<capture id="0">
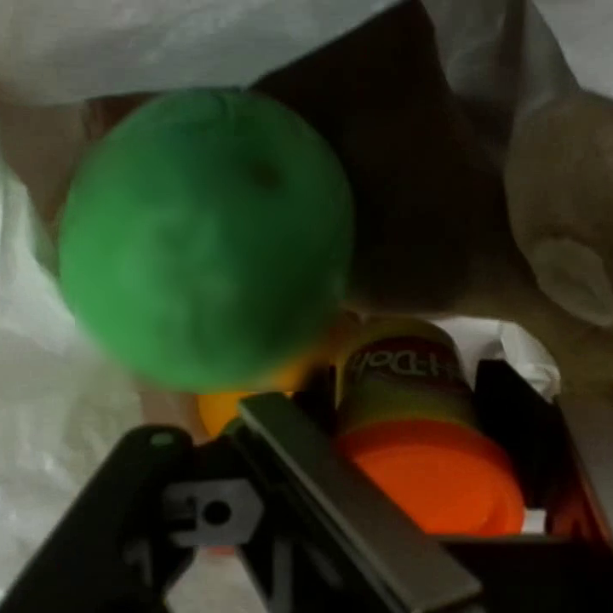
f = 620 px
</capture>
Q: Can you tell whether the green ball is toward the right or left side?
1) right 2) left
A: 2
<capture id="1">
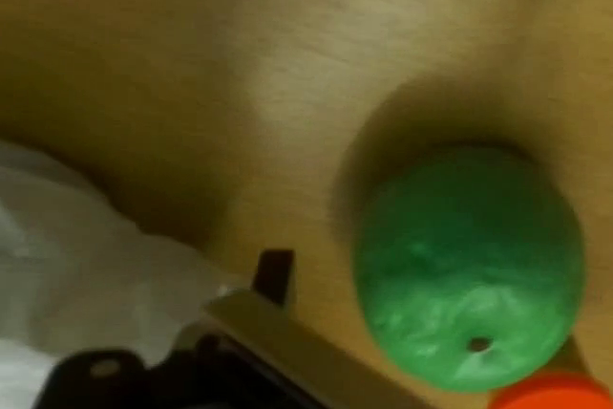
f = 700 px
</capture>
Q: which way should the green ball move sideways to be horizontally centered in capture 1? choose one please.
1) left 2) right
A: 1
